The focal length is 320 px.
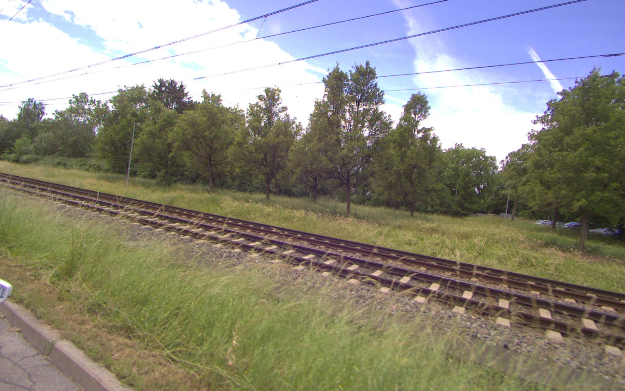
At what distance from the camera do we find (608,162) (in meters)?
15.6

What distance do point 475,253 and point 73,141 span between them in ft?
215

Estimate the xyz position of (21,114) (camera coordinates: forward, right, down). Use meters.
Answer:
(66.74, -60.77, -17.92)

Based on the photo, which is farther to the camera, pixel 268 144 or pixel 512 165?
pixel 512 165

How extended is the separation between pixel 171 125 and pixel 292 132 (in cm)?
1630

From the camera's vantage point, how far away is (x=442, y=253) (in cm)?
1261

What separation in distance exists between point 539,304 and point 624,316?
183cm

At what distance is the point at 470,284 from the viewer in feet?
22.7

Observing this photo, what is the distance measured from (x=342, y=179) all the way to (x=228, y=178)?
21.6 m

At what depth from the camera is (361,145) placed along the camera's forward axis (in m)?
20.4

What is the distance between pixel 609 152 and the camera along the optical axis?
635 inches

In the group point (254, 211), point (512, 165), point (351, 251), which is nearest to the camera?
point (351, 251)

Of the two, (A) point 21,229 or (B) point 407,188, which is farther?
(B) point 407,188

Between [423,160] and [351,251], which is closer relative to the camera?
[351,251]

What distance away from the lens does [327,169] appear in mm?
22768

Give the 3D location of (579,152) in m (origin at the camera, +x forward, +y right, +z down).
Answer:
(15.41, 12.73, -2.39)

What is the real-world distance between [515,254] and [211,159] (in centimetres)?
2639

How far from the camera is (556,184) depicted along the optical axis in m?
17.9

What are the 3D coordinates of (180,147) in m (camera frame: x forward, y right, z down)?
(30.57, -12.67, -5.17)

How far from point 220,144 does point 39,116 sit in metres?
61.9

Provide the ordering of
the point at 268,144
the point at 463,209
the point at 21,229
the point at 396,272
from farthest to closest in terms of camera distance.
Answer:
1. the point at 463,209
2. the point at 268,144
3. the point at 396,272
4. the point at 21,229

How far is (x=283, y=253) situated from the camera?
7687 millimetres

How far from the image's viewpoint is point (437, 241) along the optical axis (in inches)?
554
